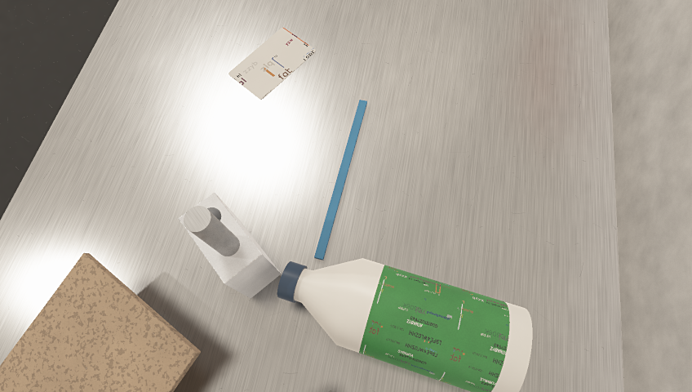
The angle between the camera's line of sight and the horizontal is 68°.
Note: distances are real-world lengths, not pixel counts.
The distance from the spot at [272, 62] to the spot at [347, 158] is 14.8 centimeters.
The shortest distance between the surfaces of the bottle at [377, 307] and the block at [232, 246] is 1.3 centimeters.
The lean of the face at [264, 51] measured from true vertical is 90°.
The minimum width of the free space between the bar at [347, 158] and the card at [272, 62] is 8.1 centimeters.
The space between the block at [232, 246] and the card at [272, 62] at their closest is 13.6 centimeters.
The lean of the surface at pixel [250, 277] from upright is 0°.
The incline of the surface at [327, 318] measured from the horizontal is 52°.
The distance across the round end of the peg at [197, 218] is 1.7 centimeters.
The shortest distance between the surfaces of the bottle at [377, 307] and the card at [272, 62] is 19.1 centimeters.
